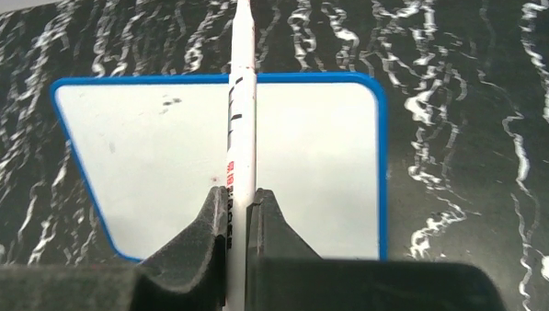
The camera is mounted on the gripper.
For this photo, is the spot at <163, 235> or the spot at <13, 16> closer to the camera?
spot at <163, 235>
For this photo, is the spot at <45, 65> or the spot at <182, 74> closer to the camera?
spot at <182, 74>
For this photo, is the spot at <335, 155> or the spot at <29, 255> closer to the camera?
spot at <335, 155>
